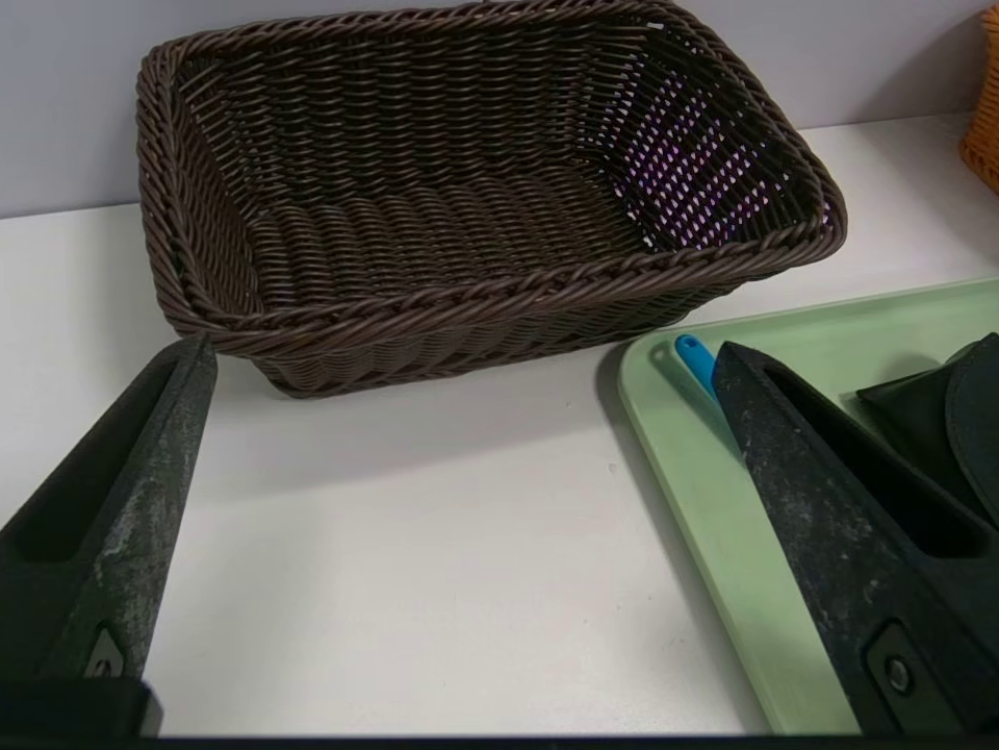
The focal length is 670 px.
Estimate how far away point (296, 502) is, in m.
0.312
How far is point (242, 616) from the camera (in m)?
0.283
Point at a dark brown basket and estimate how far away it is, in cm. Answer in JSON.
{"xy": [460, 189], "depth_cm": 42.0}
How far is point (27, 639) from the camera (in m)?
0.064
